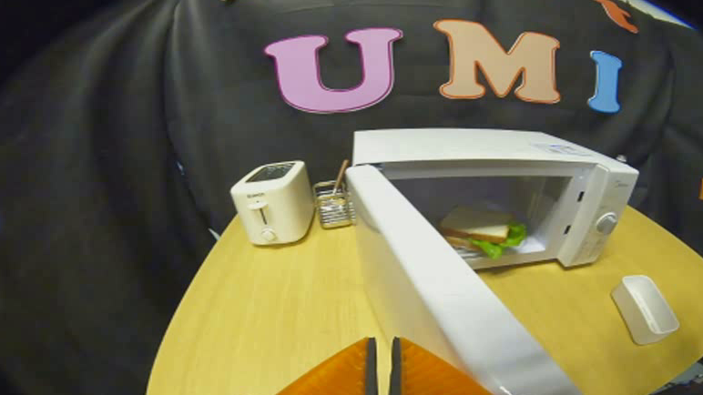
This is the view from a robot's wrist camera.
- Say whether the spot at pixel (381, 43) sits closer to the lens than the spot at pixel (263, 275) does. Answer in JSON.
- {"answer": false}
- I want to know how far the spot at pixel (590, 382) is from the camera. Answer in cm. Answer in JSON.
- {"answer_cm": 18.6}
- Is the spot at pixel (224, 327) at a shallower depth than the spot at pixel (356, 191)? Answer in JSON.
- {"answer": false}
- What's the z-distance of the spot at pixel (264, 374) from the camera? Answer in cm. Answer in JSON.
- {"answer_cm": 29.5}
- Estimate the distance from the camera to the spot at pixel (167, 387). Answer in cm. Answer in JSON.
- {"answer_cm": 26.1}
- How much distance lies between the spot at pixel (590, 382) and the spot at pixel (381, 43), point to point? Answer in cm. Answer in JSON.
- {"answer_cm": 81.3}
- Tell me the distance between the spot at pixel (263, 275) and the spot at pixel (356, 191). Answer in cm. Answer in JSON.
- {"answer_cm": 32.7}
